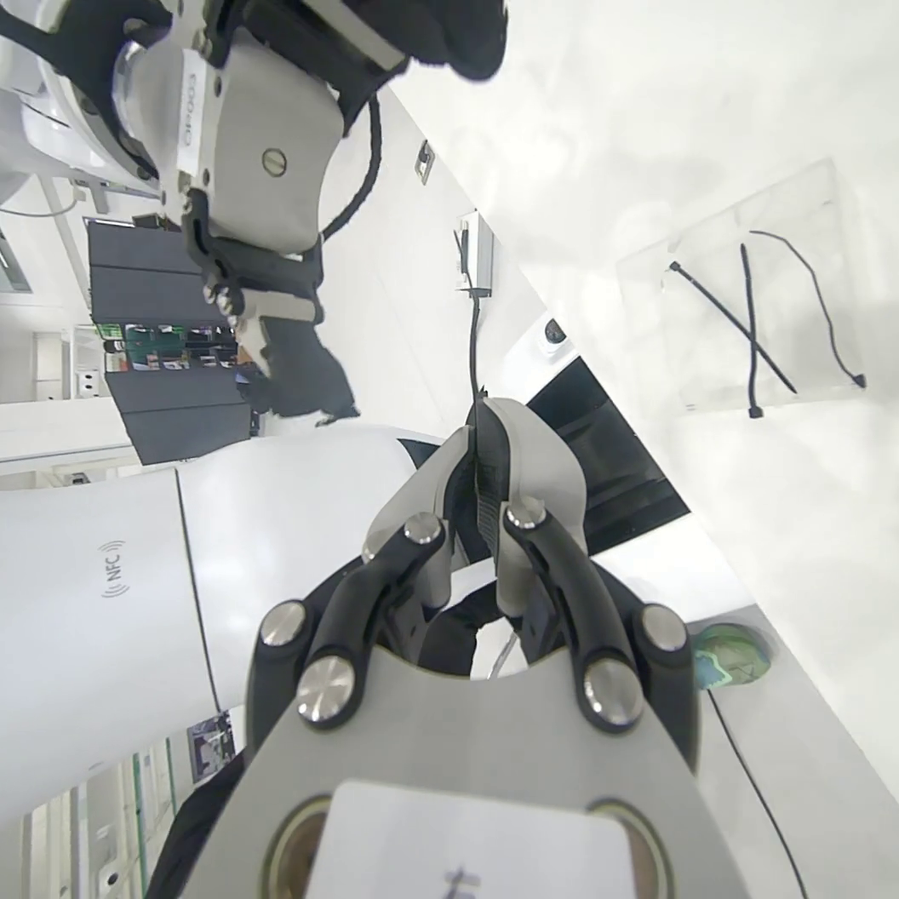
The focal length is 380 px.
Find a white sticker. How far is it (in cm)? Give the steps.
Pixel: (387, 841)
Endpoints: (322, 840), (627, 840)
Size in the image = 627 - 322 = 305 px
Physical size ~ 3.7 cm
Distance from the camera = focal length * physical size / size in the image = 380 * 3.7 / 305 = 4.6 cm
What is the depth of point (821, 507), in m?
0.189
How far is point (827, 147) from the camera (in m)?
0.172
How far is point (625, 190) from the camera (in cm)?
24.8
